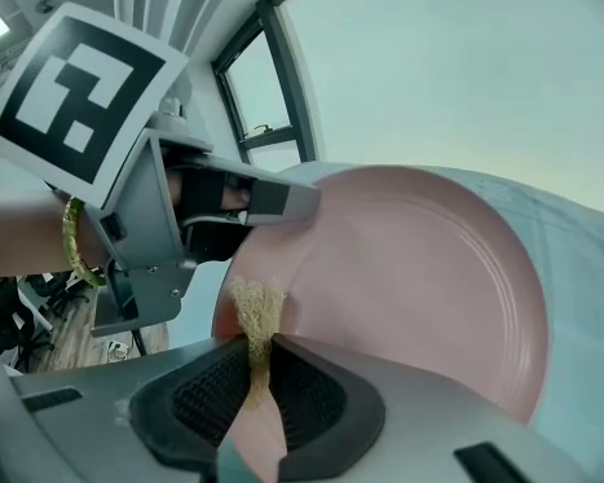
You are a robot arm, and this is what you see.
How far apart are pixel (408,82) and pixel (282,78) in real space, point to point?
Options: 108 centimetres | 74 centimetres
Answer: 74 centimetres
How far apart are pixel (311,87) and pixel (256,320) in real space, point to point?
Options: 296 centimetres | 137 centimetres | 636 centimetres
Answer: 137 centimetres
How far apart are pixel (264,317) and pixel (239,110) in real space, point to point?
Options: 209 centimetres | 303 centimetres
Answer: 209 centimetres
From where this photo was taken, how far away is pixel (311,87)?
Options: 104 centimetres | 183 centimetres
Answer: 104 centimetres
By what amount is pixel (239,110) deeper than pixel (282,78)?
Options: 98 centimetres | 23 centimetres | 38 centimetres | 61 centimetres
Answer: 61 centimetres
